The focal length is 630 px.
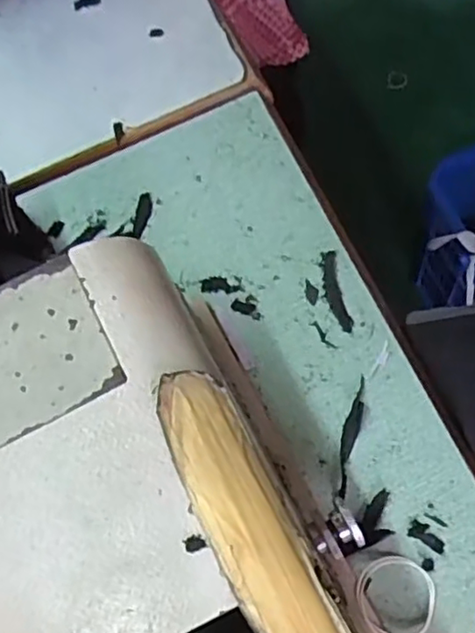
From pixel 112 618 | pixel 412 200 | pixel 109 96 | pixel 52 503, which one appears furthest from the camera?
pixel 412 200

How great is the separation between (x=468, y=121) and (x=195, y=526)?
146.7 centimetres

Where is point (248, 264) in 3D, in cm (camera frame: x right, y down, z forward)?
(1.0, -3.9, 52.5)

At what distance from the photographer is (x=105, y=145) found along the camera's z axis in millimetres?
583

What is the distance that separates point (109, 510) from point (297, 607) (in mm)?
106

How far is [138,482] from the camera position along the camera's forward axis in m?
0.315

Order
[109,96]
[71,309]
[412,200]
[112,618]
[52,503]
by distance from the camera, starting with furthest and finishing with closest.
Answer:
1. [412,200]
2. [109,96]
3. [71,309]
4. [52,503]
5. [112,618]

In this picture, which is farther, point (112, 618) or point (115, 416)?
point (115, 416)

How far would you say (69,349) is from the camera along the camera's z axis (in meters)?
0.355

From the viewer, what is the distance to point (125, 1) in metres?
0.644

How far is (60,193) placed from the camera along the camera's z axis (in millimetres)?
577

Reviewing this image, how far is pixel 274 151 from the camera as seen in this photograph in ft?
1.857

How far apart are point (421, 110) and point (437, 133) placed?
6.4 centimetres

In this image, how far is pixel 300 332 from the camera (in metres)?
0.495

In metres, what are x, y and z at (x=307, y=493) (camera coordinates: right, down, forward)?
(0.050, 0.128, 0.434)

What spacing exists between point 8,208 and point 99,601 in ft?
1.051

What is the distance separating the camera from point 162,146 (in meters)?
0.582

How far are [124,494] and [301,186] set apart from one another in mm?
325

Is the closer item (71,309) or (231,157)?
(71,309)

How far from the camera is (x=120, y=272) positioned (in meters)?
0.372

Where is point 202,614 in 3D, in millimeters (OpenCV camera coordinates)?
(-17, 143, 282)

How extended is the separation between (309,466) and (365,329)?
4.57 inches

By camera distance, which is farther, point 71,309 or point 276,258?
point 276,258
